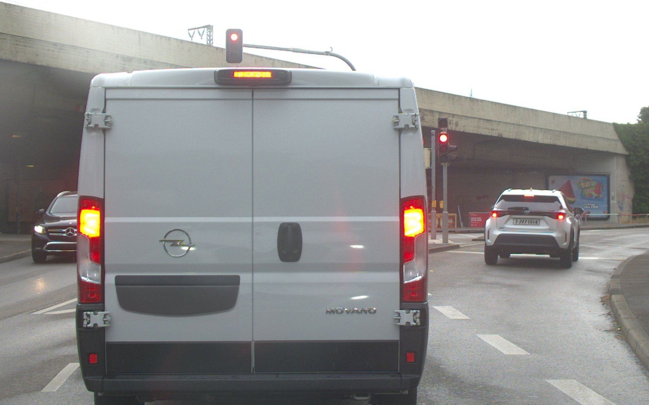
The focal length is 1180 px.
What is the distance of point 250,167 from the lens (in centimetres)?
671

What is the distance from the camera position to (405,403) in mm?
6687

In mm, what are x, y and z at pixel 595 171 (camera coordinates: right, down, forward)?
(16428, -1858, 71750)

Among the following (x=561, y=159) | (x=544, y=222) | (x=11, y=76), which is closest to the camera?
(x=544, y=222)

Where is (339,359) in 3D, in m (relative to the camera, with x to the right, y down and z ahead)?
(0.08, 0.88, 6.71)

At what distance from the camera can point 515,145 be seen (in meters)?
65.7

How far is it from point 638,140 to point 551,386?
2555 inches

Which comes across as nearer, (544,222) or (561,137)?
(544,222)

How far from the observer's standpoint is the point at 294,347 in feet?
21.9

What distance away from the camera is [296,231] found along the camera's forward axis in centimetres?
670

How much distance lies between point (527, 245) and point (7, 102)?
22544mm

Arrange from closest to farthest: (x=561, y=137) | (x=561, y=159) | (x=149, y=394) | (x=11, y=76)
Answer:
(x=149, y=394)
(x=11, y=76)
(x=561, y=137)
(x=561, y=159)

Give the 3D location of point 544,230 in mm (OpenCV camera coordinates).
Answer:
(4342, 558, 23331)

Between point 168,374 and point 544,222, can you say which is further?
point 544,222

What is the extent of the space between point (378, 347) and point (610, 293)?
11.4 m

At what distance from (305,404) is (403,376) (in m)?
0.60

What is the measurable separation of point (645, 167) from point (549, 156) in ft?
26.7

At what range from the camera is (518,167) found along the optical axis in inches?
2840

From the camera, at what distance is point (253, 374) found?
6.65 m

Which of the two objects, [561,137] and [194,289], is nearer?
[194,289]

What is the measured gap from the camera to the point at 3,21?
1421 inches

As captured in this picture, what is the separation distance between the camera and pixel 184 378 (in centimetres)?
665

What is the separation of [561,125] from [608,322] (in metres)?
51.7
